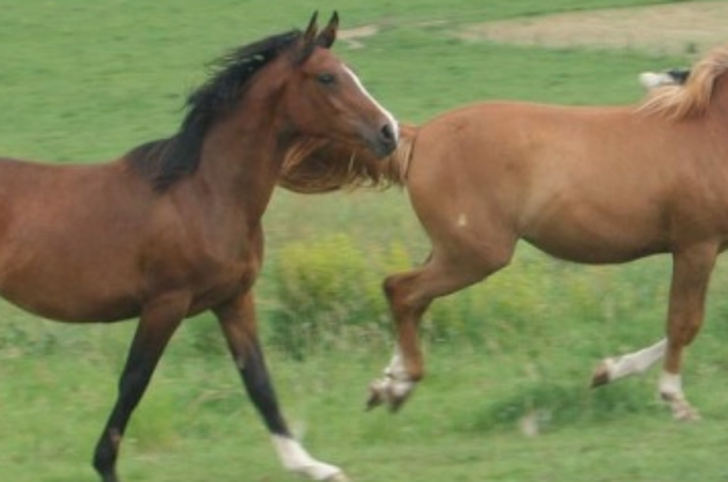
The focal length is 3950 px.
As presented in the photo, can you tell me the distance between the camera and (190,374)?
2374 cm

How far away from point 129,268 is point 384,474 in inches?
60.4

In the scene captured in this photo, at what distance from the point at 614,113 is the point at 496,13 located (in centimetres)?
4187

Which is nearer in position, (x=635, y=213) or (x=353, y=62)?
(x=635, y=213)

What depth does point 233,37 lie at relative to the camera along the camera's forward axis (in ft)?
195

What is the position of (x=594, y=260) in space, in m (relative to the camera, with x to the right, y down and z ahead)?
(1.22, 0.10, 20.87)

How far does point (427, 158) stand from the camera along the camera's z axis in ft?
67.4

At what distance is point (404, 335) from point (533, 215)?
94cm

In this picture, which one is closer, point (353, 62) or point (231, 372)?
point (231, 372)

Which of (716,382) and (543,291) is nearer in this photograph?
(716,382)

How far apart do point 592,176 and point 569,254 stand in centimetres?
56

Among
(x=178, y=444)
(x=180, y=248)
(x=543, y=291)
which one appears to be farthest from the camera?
(x=543, y=291)

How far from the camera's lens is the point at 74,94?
5426cm

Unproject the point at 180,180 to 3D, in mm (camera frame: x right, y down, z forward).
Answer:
(-819, -268, 17609)

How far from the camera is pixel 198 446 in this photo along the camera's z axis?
20.7 meters

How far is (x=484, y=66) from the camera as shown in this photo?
2135 inches

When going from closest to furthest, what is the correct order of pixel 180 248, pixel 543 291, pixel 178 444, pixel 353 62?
pixel 180 248, pixel 178 444, pixel 543 291, pixel 353 62

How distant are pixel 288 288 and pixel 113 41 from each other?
36327mm

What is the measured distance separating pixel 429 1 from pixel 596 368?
1735 inches

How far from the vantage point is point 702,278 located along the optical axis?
20.4 m

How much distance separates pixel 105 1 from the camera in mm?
67529

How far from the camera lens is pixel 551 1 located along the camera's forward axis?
6509 cm

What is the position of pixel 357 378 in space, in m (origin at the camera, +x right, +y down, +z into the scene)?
(-0.04, 0.80, 23.04)
